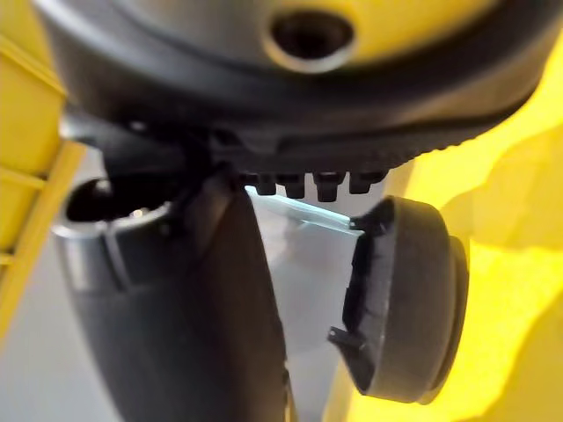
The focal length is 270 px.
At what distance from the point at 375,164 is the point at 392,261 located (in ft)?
0.275

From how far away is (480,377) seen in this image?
104mm

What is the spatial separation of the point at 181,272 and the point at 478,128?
0.074 meters

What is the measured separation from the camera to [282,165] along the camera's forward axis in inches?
2.63

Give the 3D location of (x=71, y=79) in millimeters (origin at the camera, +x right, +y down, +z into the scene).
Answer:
(-43, -27, 53)

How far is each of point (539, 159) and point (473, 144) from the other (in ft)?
0.196

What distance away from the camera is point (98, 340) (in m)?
0.051

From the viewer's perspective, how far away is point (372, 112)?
0.172 ft

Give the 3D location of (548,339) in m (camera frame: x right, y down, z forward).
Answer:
(0.084, 0.040, 0.083)

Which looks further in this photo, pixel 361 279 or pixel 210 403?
pixel 361 279

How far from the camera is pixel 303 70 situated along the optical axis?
0.048 metres

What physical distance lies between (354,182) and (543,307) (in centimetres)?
8.2

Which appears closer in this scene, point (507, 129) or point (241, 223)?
point (241, 223)

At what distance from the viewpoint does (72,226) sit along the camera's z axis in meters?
0.045

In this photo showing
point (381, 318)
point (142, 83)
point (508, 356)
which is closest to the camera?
point (142, 83)

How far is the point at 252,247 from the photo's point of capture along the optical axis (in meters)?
0.068

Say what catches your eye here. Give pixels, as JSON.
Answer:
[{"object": "housing", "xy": [410, 299]}]

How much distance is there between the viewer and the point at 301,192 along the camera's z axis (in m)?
0.116
